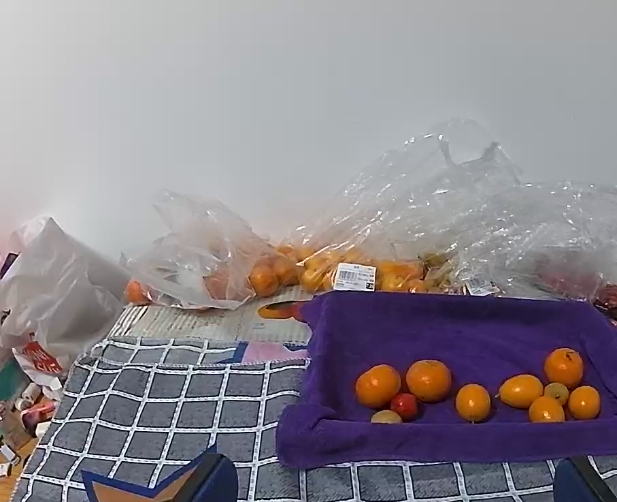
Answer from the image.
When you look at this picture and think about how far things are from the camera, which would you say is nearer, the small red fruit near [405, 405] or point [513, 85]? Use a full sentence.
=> Out of the small red fruit near [405, 405] and point [513, 85], closest to the camera is the small red fruit near [405, 405].
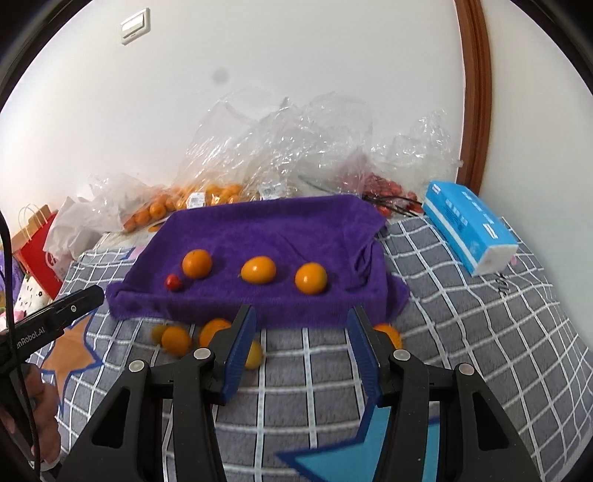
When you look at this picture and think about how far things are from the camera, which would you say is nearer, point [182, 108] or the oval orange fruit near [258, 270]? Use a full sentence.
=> Out of point [182, 108] and the oval orange fruit near [258, 270], closest to the camera is the oval orange fruit near [258, 270].
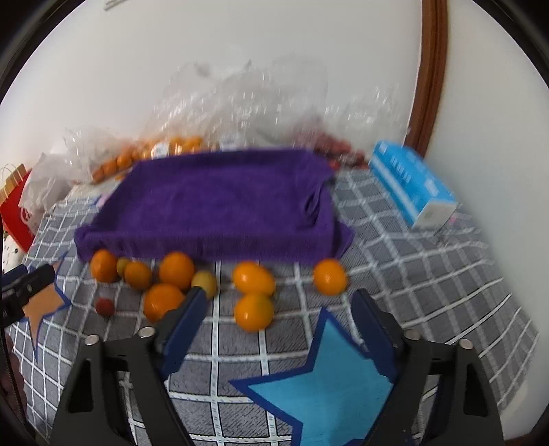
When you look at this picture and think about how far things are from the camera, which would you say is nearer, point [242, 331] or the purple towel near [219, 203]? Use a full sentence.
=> Out of point [242, 331] and the purple towel near [219, 203], closest to the camera is point [242, 331].
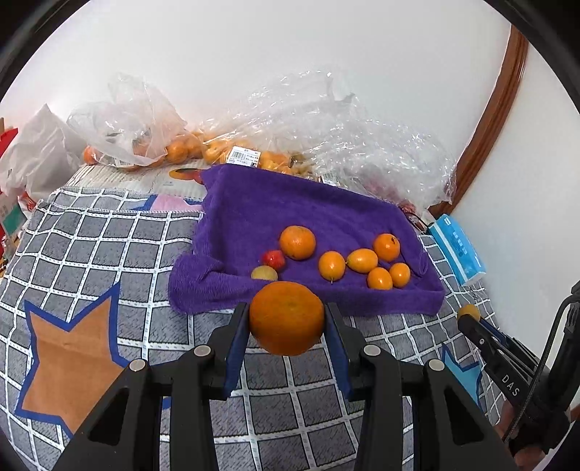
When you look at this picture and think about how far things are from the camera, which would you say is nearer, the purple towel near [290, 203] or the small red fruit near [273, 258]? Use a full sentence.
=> Out of the purple towel near [290, 203] and the small red fruit near [273, 258], closest to the camera is the small red fruit.
